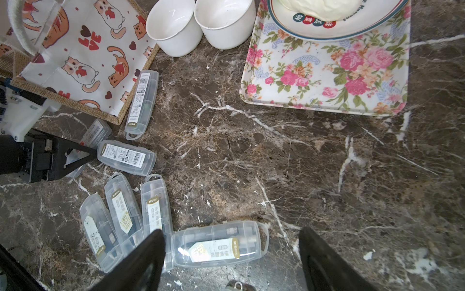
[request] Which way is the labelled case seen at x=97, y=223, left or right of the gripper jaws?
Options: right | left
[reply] left
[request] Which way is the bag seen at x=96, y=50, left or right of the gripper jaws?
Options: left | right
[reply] left
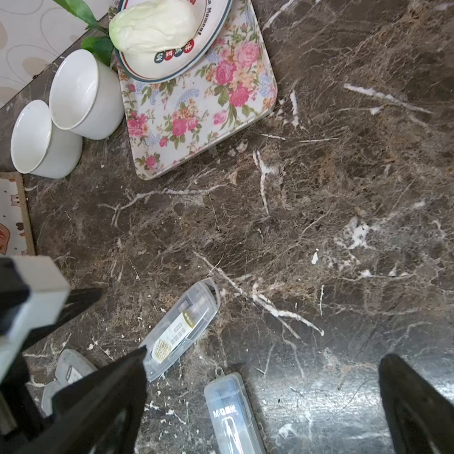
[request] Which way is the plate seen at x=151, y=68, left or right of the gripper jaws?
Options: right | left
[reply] left
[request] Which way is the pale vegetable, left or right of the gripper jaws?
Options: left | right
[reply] left
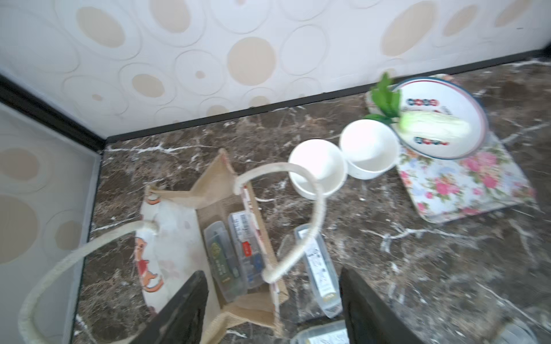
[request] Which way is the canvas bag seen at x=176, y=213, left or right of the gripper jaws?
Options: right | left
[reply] left
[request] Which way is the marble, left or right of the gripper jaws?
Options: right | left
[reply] right
